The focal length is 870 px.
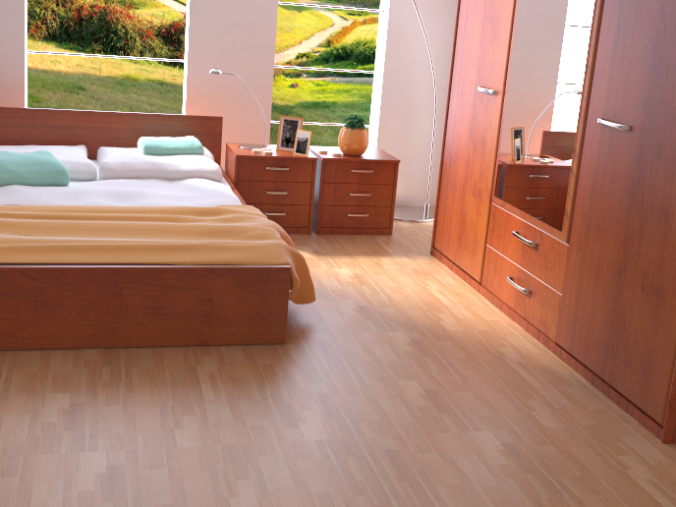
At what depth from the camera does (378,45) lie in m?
5.39

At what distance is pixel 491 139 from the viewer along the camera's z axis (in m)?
3.85

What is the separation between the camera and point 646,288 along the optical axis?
9.13 feet

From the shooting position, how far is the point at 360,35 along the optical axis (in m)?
7.04

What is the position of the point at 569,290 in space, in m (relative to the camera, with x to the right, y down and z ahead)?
(0.85, 0.13, 3.23)

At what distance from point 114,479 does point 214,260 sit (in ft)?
3.34

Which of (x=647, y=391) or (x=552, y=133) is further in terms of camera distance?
(x=552, y=133)

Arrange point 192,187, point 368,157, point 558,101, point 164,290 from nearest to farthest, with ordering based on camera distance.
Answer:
point 164,290 → point 558,101 → point 192,187 → point 368,157

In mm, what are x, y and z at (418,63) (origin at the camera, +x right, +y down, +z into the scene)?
(496, -1177, 5346)

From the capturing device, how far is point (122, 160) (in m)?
4.29

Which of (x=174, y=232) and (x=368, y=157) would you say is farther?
(x=368, y=157)

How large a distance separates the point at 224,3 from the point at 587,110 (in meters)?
2.57

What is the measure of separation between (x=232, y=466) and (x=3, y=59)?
10.7ft

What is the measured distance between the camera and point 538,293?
3.47m

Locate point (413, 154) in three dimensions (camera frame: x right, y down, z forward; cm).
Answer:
(48, -63, 551)

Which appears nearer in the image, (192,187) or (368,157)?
(192,187)

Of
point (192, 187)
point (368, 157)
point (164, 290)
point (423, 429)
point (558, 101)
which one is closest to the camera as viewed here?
point (423, 429)

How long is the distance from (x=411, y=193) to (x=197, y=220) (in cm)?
235

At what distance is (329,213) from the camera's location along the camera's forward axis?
474 cm

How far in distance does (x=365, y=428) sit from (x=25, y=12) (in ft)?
10.9

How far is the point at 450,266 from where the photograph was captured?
14.1 ft

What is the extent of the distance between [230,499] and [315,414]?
543 mm

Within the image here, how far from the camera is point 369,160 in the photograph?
185 inches
